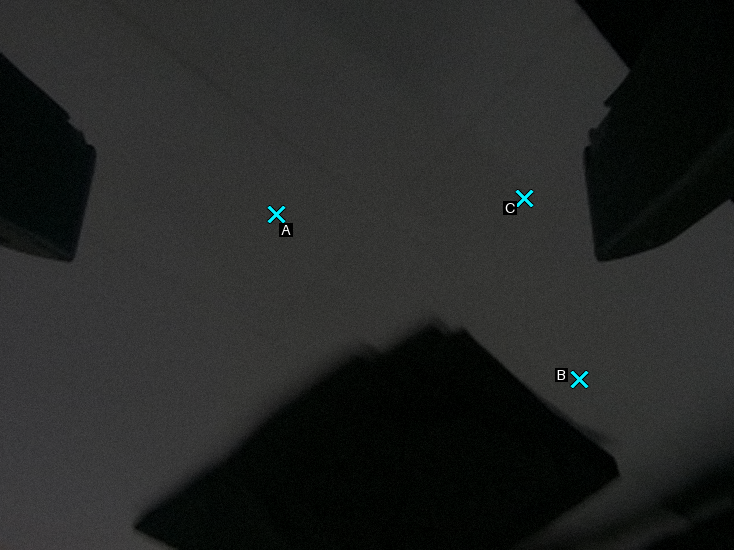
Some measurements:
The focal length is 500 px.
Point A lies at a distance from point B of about 0.192 meters.
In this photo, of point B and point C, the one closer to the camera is point C.
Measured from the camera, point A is 0.221 meters away.
